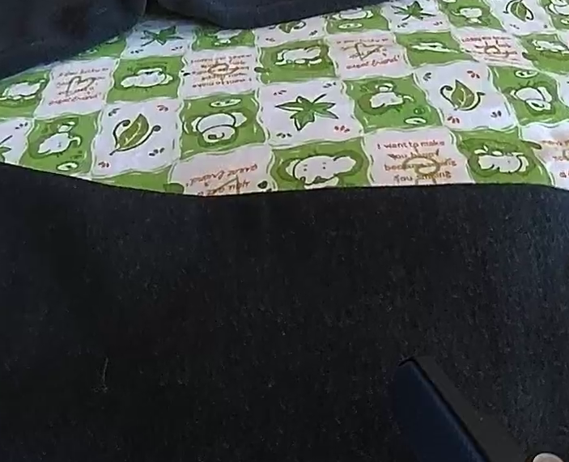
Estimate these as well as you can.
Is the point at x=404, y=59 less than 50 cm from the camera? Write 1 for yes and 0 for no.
1
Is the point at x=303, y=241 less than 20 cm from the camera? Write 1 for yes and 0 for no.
1
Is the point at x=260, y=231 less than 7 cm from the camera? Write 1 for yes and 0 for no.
0
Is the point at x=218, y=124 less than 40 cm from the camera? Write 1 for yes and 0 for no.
1
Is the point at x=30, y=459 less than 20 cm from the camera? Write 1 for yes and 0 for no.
1
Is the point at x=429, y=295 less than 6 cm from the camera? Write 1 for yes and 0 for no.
0
